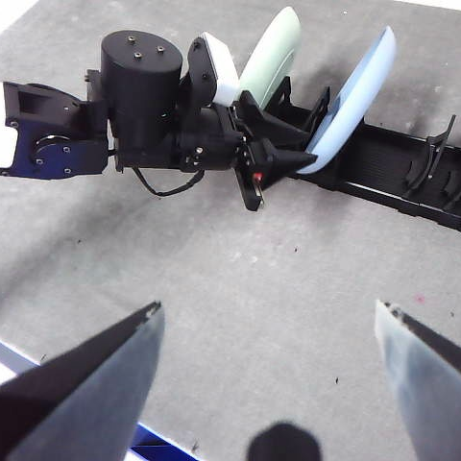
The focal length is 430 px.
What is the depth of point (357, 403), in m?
0.450
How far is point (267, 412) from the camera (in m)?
0.457
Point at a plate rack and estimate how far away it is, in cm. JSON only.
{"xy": [415, 173], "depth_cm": 56.4}
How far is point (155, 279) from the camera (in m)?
0.554
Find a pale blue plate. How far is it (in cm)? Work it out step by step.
Position in the image: (352, 96)
Edges: (304, 174), (394, 39)
Size in the image = sqrt((394 - 304)^2 + (174 - 39)^2) = 162 px
Physical size ≈ 16.7 cm
Depth = focal length * physical size / size in the image = 430 * 16.7 / 162 = 44.3 cm
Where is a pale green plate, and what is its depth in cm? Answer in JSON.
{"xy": [273, 53], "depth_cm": 46.5}
